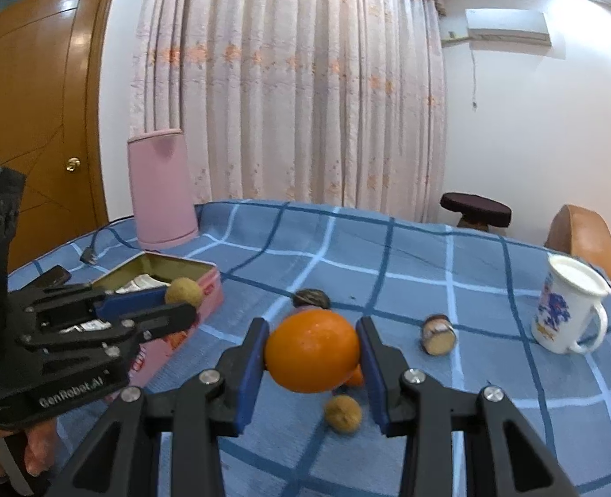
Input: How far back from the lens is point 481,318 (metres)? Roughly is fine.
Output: Roughly 0.28 metres.
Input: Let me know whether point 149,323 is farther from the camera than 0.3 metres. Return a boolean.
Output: False
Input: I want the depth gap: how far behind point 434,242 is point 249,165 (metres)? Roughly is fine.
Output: Roughly 0.84 metres.
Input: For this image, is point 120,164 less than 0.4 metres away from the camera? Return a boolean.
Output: False
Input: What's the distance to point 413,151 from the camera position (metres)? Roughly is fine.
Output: Roughly 2.01 metres.
